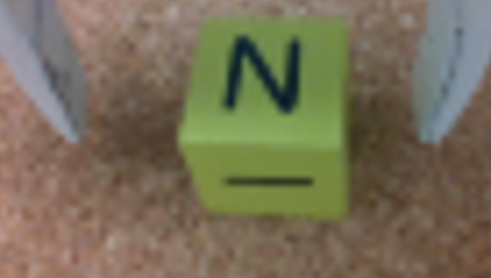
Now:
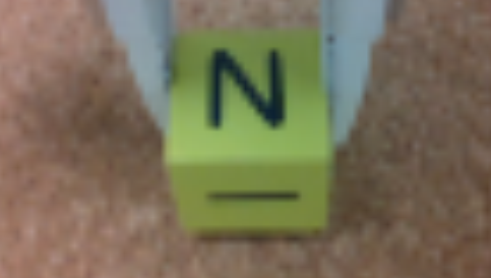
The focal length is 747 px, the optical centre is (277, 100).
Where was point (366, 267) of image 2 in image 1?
[374, 245]
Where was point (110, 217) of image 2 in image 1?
[129, 177]
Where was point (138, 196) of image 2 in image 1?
[159, 159]
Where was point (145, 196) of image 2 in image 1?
[165, 160]
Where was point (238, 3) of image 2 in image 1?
out of view
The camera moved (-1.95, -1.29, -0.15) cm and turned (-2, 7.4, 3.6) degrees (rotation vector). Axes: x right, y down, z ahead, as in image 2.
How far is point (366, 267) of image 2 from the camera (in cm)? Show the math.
In image 1: (374, 245)
Lens distortion: small
With the camera's turn undone = (374, 245) rotated by (2, -7.4, -3.6) degrees = (285, 214)
Shift in x = 285 - 366 = -81 px
Pixels from centre = 285 - 277 = 8 px
Depth = (focal length * move right - pixels from centre * move ahead) / shift = (747 * (-1.95) - 8 * (-0.15)) / (-81) = (-1456.65 - (-1.2)) / (-81) = -1455.45 / (-81) = 18.0 cm
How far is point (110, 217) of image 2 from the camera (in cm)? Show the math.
In image 1: (129, 177)
Lens distortion: small
With the camera's turn undone = (129, 177) rotated by (2, -7.4, -3.6) degrees = (31, 165)
Shift in x = 31 - 110 = -79 px
Pixels from centre = 31 - 277 = -246 px
Depth = (focal length * move right - pixels from centre * move ahead) / shift = (747 * (-1.95) - (-246) * (-0.15)) / (-79) = (-1456.65 - 36.9) / (-79) = -1493.55 / (-79) = 18.9 cm
